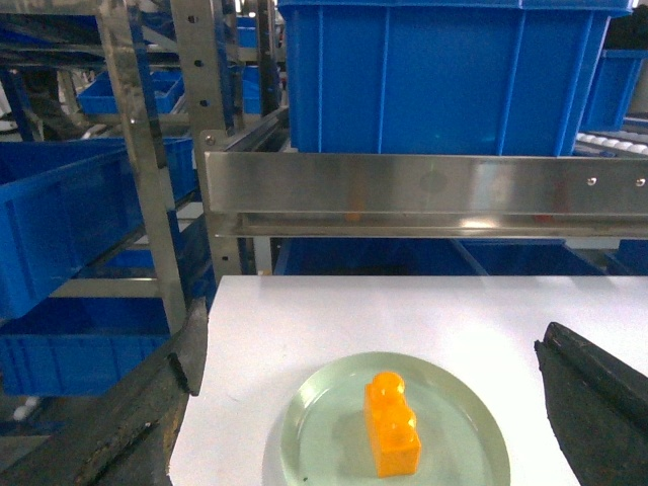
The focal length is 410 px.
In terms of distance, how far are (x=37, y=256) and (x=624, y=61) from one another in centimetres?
118.4

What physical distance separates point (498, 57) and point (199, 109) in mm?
373

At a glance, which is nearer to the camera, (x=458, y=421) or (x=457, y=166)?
(x=458, y=421)

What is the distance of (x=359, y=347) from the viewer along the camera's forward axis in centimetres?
44.4

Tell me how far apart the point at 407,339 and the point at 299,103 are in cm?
28.6

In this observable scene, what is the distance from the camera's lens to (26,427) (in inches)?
35.01

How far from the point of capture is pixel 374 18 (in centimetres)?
40.1

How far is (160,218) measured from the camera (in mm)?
604

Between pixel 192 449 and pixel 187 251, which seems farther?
pixel 187 251

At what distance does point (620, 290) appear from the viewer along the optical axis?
54.7 centimetres

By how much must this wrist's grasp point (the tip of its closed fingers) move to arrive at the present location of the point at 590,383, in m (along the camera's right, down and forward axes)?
(0.045, 0.005, -0.016)

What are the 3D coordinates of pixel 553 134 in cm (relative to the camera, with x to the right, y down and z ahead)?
(24.7, -13.3, 44.9)

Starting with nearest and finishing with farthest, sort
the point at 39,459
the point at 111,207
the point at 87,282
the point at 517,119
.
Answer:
1. the point at 39,459
2. the point at 517,119
3. the point at 87,282
4. the point at 111,207

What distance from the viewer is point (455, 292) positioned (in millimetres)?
534

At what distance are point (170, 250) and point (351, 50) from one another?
402mm

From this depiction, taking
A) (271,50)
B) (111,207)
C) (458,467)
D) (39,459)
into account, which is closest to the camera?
(39,459)

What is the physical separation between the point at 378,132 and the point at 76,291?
0.541 m

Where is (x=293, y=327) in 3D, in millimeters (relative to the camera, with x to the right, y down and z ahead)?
(-44, 87, 472)

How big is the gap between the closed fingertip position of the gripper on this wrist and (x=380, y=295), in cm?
43.1

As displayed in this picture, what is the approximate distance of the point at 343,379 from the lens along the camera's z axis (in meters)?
0.397

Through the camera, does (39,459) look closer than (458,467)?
Yes

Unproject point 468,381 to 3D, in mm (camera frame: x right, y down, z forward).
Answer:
(138, 129, 407)

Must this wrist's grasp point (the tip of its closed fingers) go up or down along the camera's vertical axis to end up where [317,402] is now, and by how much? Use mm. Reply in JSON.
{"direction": "down", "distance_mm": 116}

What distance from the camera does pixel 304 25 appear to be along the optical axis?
406mm

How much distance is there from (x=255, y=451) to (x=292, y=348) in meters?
0.122

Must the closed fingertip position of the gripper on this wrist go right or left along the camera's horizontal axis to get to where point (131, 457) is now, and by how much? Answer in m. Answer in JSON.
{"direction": "left", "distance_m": 0.044}

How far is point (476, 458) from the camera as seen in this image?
33.2 cm
